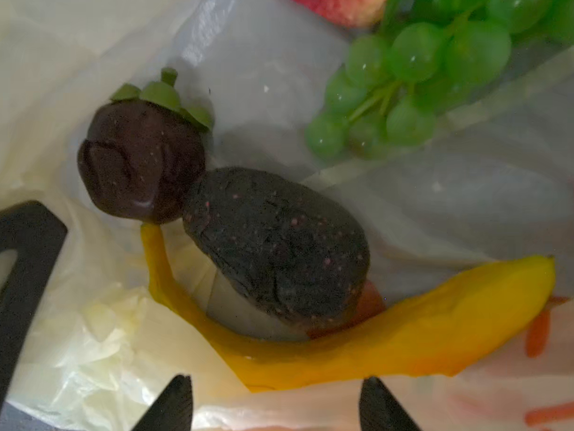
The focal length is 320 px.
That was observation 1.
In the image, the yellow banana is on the right.
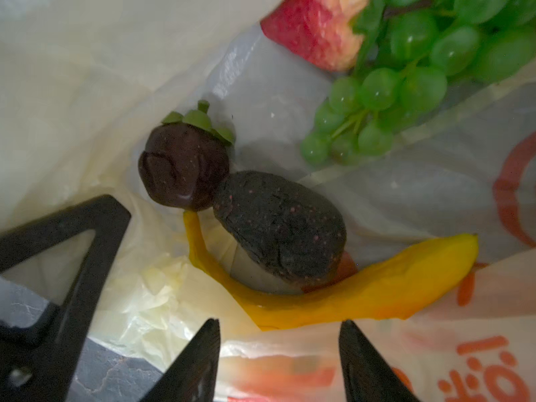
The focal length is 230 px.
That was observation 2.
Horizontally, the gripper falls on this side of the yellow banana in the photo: left
